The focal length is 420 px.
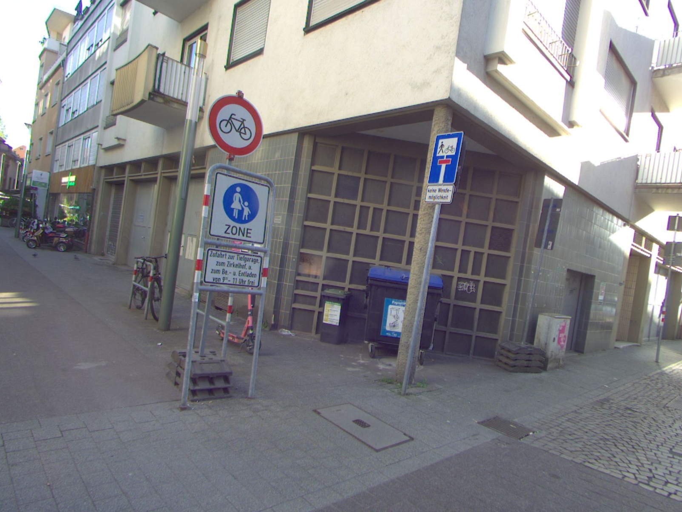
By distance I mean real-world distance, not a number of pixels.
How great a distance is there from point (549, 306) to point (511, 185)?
101 inches

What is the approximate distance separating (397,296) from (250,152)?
3.32 metres

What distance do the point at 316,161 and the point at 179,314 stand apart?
155 inches

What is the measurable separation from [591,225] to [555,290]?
2.22 metres

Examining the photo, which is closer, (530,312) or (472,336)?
(530,312)

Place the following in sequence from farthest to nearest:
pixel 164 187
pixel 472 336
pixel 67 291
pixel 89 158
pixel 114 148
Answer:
pixel 89 158 → pixel 114 148 → pixel 164 187 → pixel 67 291 → pixel 472 336

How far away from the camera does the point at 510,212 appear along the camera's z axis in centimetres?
777

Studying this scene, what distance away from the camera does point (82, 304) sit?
8.27 meters

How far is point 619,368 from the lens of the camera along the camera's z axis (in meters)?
9.08

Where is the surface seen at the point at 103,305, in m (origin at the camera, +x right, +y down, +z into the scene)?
(-4.56, 0.92, 8.43)

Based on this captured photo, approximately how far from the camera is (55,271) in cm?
1273

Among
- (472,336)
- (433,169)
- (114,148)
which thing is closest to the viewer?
(433,169)

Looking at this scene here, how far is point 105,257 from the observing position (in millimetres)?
19134

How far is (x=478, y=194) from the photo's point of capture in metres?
7.71

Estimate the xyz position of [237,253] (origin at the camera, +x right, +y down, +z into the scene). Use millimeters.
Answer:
(-978, -22, 4105)

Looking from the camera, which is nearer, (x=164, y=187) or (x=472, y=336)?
(x=472, y=336)

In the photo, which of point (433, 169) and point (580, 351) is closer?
point (433, 169)

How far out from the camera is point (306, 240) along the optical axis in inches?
316

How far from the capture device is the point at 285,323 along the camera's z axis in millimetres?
7950

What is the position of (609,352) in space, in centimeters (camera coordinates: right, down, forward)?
(745, 256, 1110)

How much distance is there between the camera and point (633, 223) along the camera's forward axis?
37.6 ft

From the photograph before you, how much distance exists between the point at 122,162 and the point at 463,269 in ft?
45.6

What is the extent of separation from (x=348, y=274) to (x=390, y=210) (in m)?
1.40
